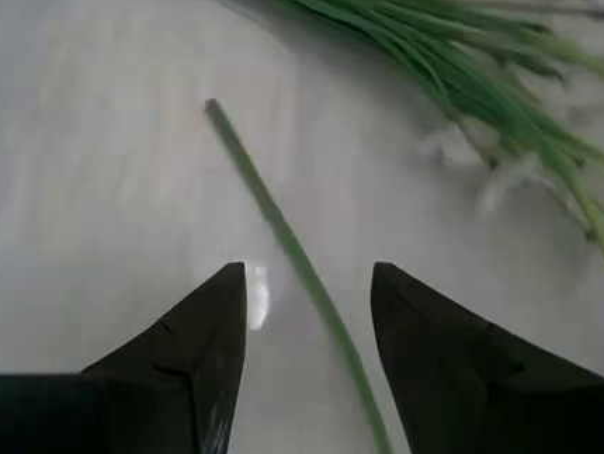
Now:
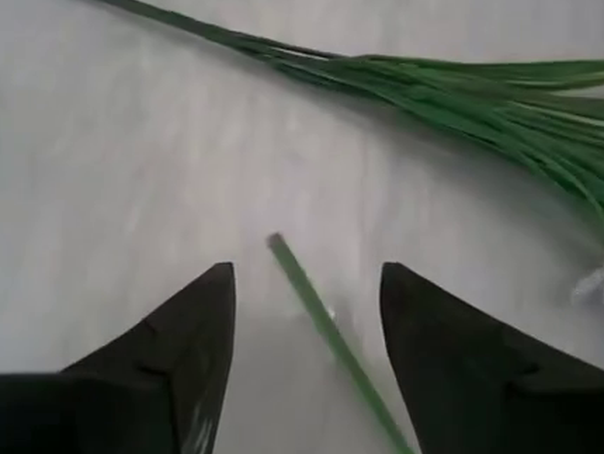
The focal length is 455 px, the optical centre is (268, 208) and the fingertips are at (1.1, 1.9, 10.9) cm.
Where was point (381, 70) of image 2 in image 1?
out of view
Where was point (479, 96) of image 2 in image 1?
out of view
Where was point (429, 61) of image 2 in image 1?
out of view
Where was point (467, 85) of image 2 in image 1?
out of view
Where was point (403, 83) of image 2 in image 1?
out of view
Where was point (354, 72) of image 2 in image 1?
out of view
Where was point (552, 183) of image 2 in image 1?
[410, 68]
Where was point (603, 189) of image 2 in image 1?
[448, 71]
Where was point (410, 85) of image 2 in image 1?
out of view
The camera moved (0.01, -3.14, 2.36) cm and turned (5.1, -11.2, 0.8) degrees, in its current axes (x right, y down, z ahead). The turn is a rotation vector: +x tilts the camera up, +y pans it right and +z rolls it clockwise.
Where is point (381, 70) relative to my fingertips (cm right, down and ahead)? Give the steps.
Match in image 1: out of view, so can't triangulate
Depth by eye ≈ 16.0 cm
Right of the camera = (x - centre x) * depth / focal length = (381 - 268) * 16.0 / 455 = 4.0 cm
Down from the camera = (y - centre y) * depth / focal length = (70 - 208) * 16.0 / 455 = -4.9 cm
Offset = (right, down, depth) - fingertips = (4.0, -4.9, 16.0) - (1.1, 1.9, 10.9) = (2.9, -6.8, 5.1) cm
Would closing now pinch that exact spot? no
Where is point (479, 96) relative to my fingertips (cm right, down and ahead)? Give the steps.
Match in image 1: out of view, so can't triangulate
Depth by eye ≈ 15.2 cm
Right of the camera = (x - centre x) * depth / focal length = (479 - 268) * 15.2 / 455 = 7.0 cm
Down from the camera = (y - centre y) * depth / focal length = (96 - 208) * 15.2 / 455 = -3.7 cm
Offset = (right, down, depth) - fingertips = (7.0, -3.7, 15.2) - (1.1, 1.9, 10.9) = (5.9, -5.6, 4.3) cm
Would closing now pinch that exact spot? no
